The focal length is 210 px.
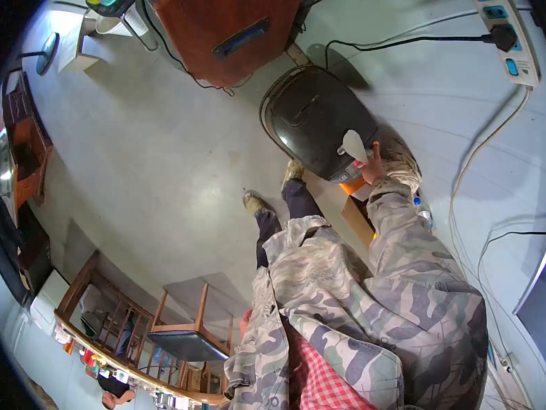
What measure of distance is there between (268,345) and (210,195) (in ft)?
3.10

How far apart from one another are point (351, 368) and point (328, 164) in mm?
533

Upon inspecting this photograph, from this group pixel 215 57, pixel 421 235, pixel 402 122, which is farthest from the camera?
pixel 402 122

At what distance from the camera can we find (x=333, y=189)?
117.6 cm

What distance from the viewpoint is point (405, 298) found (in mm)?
190

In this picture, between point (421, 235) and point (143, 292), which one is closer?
point (421, 235)

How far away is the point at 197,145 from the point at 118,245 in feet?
3.42

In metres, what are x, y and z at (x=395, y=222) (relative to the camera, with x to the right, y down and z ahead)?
(0.225, 0.031, 0.342)

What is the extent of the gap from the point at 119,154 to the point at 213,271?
3.162 feet

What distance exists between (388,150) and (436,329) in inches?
29.10

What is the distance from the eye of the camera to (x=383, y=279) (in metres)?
0.25

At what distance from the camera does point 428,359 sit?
113mm

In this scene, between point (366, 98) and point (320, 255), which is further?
point (366, 98)

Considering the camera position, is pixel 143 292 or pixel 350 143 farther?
pixel 143 292

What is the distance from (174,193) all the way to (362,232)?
94.5 centimetres

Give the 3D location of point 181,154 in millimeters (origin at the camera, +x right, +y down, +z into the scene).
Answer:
(-480, -257, 998)

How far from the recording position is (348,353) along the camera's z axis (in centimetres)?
15.5

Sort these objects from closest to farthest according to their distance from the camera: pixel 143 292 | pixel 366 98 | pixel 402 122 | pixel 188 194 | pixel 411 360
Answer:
pixel 411 360 → pixel 402 122 → pixel 366 98 → pixel 188 194 → pixel 143 292

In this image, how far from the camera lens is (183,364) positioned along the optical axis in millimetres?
1185

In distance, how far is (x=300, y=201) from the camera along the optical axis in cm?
85.6

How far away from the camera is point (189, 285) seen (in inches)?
60.03

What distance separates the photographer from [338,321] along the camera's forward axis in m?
0.24

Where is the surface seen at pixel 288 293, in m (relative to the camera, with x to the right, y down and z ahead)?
(0.025, 0.161, 0.363)
